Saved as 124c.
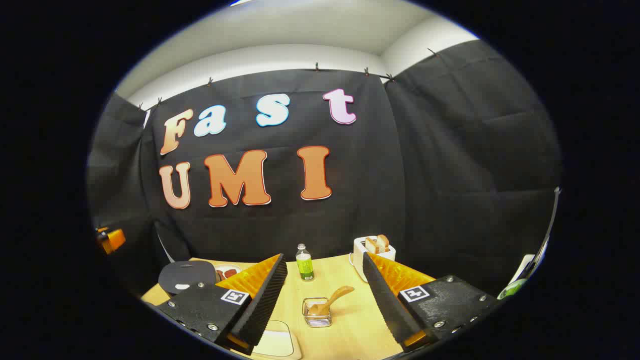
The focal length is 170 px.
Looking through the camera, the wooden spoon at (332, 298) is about 11.2 inches away.
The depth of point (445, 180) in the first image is 24.1 inches.
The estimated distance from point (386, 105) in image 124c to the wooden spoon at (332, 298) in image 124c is 45.1 inches.
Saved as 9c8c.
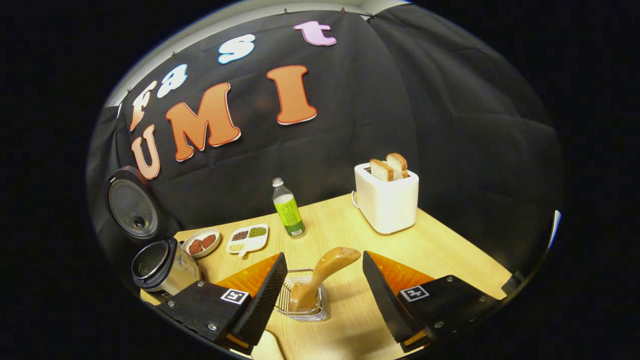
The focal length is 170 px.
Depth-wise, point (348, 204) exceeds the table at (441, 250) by 13.6 inches.
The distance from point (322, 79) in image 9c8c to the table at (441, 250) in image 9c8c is 29.9 inches.
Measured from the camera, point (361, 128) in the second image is 24.8 inches away.
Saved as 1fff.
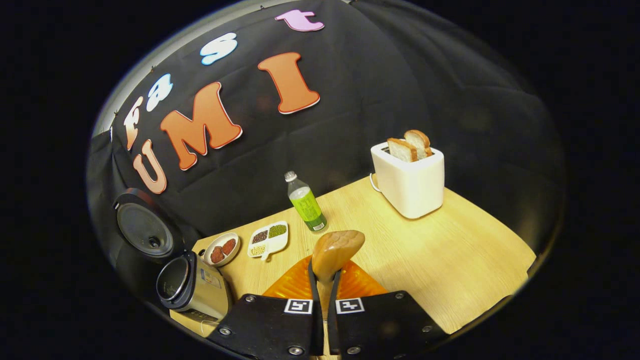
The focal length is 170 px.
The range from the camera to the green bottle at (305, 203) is 15.6 inches.
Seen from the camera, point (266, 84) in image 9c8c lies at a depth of 20.2 inches.
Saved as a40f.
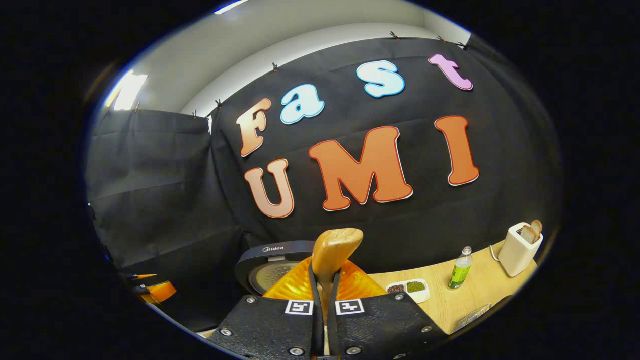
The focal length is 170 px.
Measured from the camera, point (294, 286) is 3.3 inches away.
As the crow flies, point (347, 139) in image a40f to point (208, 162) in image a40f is 36.4 inches.
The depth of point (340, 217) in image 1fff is 18.3 inches.
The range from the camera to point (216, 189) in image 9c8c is 24.1 inches.
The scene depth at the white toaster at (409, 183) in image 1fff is 11.1 inches.
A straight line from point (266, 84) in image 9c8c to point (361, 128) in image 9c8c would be 17.6 inches long.
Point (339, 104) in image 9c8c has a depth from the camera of 23.1 inches.
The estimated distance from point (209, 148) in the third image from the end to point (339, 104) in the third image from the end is 22.9 inches.
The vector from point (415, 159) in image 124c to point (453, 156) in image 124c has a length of 9.8 inches.
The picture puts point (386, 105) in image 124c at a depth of 35.1 inches.
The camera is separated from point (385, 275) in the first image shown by 3.7 inches.
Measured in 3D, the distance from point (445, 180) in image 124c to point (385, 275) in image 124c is 30.5 inches.
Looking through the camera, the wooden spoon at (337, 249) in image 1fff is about 3.8 inches away.
